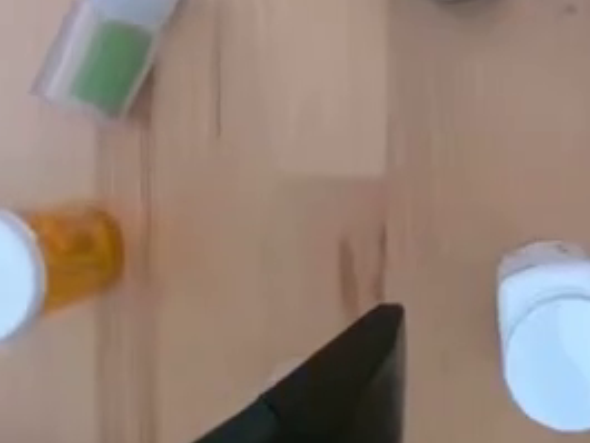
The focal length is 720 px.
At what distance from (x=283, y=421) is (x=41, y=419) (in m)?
0.29

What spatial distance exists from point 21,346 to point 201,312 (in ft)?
0.26

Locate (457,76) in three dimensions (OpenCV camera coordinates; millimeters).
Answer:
(63, -56, 274)

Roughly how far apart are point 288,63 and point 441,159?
0.07 m

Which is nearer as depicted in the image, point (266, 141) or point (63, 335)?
point (266, 141)

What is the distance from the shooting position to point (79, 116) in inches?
12.45

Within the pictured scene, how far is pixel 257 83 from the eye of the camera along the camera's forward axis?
0.29 metres

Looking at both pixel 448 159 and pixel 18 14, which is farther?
pixel 18 14

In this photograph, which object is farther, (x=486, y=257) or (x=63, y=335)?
(x=63, y=335)

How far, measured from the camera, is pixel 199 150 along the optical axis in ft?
1.00

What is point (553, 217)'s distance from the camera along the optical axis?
26.9 centimetres

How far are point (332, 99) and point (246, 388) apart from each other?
123mm

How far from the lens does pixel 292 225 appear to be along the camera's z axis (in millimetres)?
297

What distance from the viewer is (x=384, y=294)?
290mm

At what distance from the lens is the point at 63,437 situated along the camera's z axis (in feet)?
1.09

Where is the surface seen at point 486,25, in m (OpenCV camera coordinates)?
(0.073, -0.075, 0.269)

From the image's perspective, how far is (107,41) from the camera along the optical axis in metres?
0.28
